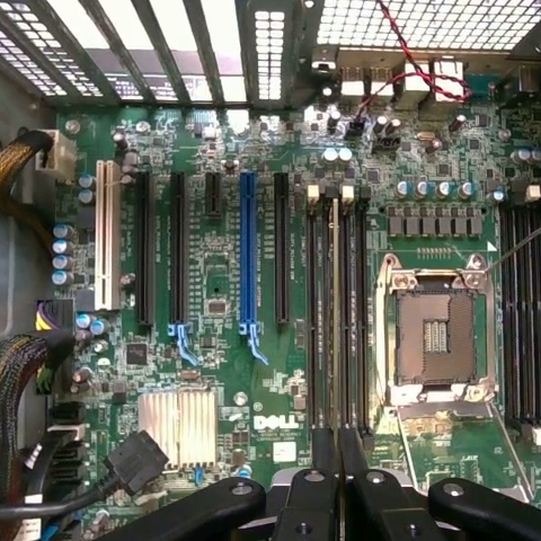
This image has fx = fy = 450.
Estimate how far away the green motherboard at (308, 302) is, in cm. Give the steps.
Actual span ≈ 26.8 cm
Opposite edges: (74, 309), (508, 297)
Span in pixels = sqrt((508 - 74)^2 + (309 - 297)^2) = 434 px
Depth = focal length * actual span / span in pixels = 450 * 26.8 / 434 = 27.8 cm
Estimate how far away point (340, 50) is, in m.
0.248
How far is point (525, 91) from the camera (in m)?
0.266
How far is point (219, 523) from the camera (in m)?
0.090
